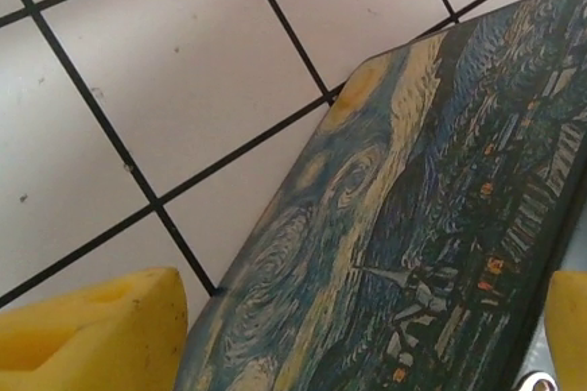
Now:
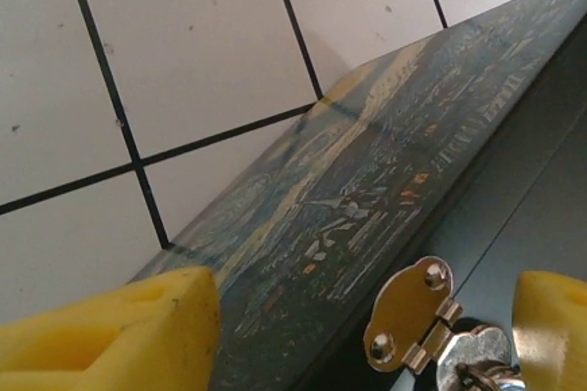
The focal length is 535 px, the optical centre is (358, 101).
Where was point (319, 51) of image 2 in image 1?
[314, 43]
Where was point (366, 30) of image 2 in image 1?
[358, 9]
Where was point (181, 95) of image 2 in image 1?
[183, 123]
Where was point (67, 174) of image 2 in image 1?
[88, 231]
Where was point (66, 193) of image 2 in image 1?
[92, 251]
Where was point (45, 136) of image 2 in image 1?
[55, 199]
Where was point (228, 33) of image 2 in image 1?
[216, 46]
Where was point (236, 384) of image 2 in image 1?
out of view
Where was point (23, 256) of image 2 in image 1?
hidden
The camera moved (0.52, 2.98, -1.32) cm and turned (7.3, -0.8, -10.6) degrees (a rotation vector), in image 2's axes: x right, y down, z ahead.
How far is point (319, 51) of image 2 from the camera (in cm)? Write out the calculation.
Same point in image 1: (314, 43)
Lens distortion: small
Without the rotation = (314, 43) rotated by (-7.3, 0.8, 10.6) degrees = (327, 105)
Disparity in y = 105 - 51 = 54 px
Pixels from centre = 105 - 101 = 4 px
Depth = (focal length · move down - pixels from centre · move ahead) / disparity = (535 · 2.98 - 4 · (-1.32)) / 54 = (1594.3 - (-5.28)) / 54 = 1599.58 / 54 = 29.6 cm
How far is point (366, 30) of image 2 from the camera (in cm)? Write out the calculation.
Same point in image 1: (358, 9)
Lens distortion: small
Without the rotation = (358, 9) rotated by (-7.3, 0.8, 10.6) degrees = (376, 80)
Disparity in y = 80 - 30 = 50 px
Pixels from centre = 80 - 101 = -21 px
Depth = (focal length · move down - pixels from centre · move ahead) / disparity = (535 · 2.98 - (-21) · (-1.32)) / 50 = (1594.3 - 27.72) / 50 = 1566.58 / 50 = 31.3 cm
